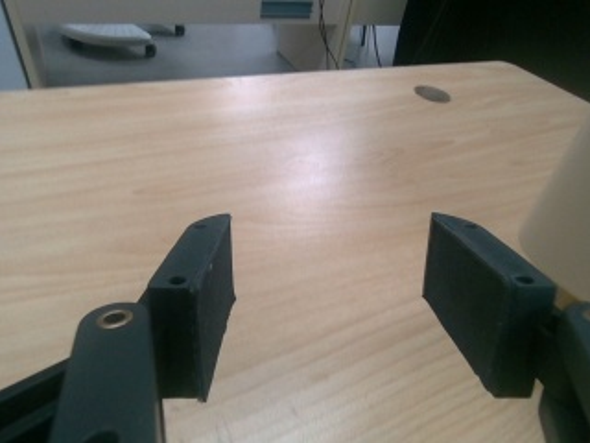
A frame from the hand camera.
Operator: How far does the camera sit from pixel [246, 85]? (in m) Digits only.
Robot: 0.449
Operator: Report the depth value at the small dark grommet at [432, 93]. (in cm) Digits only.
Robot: 51.7
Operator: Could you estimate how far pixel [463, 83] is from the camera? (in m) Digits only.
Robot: 0.560
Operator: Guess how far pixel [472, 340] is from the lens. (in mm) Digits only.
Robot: 83
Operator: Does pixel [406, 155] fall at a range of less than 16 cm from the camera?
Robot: no
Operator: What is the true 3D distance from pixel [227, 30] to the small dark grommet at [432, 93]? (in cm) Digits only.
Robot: 194.0
